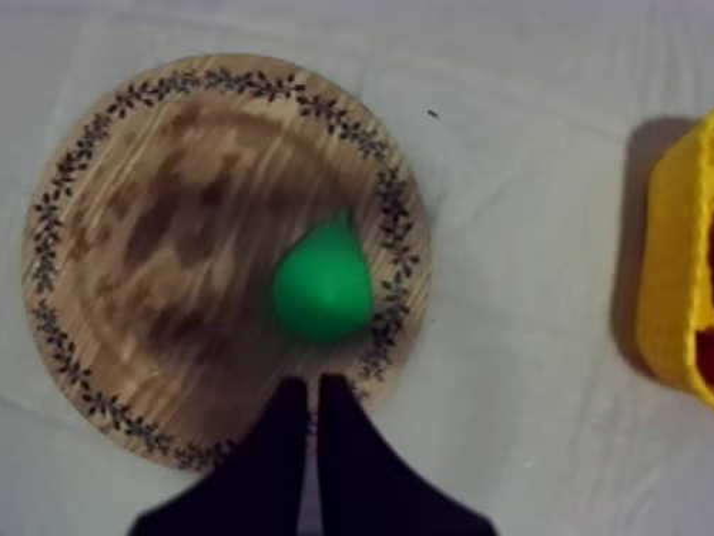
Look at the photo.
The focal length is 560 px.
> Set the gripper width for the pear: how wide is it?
0.062 m
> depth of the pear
0.328 m
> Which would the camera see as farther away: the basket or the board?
The board
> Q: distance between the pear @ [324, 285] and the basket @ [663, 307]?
0.227 m
